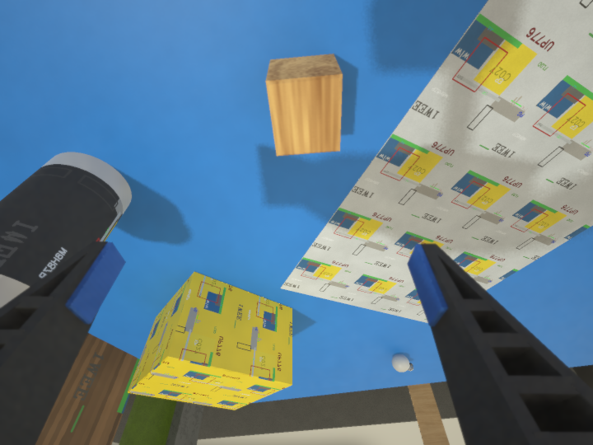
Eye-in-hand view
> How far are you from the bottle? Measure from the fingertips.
13.5 cm
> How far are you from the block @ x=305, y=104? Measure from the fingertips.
7.6 cm
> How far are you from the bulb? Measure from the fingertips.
41.1 cm
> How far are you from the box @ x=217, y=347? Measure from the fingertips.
19.5 cm
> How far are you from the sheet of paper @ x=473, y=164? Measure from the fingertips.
17.7 cm
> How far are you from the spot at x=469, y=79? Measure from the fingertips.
15.5 cm
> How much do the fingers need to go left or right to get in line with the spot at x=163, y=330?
12.0 cm left
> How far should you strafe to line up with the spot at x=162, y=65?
6.3 cm left
